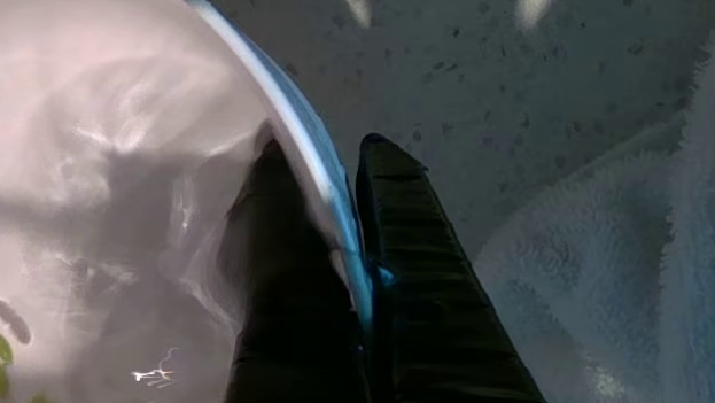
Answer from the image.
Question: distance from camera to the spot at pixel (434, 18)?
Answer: 17.7 cm

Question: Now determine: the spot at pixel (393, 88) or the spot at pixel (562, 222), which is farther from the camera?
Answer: the spot at pixel (393, 88)

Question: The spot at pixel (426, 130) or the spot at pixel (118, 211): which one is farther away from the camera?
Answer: the spot at pixel (426, 130)

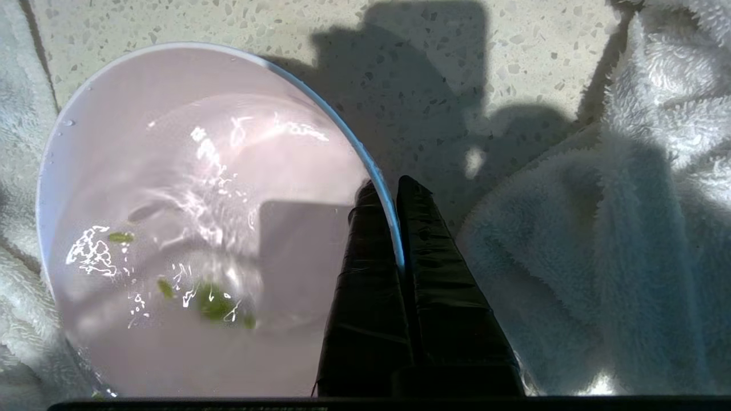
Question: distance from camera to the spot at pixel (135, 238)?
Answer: 15.9 cm

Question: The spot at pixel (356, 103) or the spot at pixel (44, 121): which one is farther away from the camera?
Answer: the spot at pixel (44, 121)

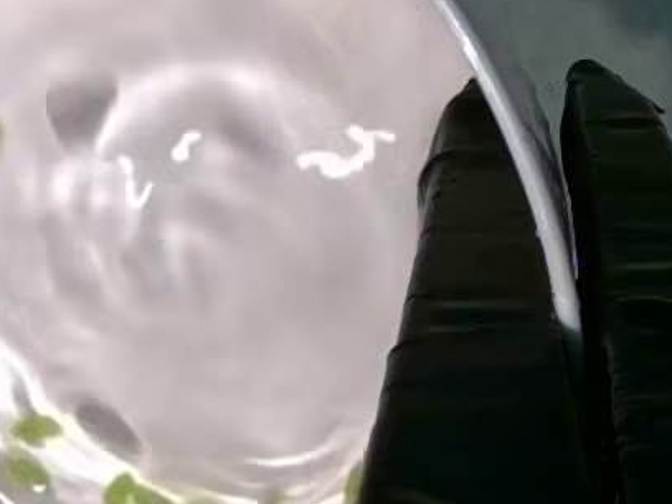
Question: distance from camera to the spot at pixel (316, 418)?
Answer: 16.0 cm

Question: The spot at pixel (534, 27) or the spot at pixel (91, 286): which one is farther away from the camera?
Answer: the spot at pixel (534, 27)

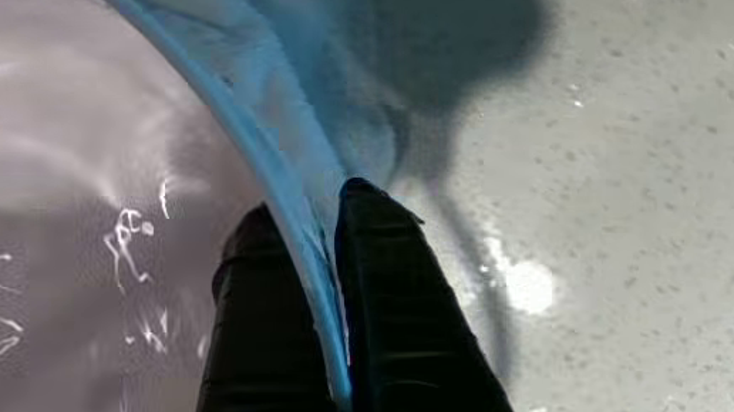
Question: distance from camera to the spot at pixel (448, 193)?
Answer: 37.2 cm

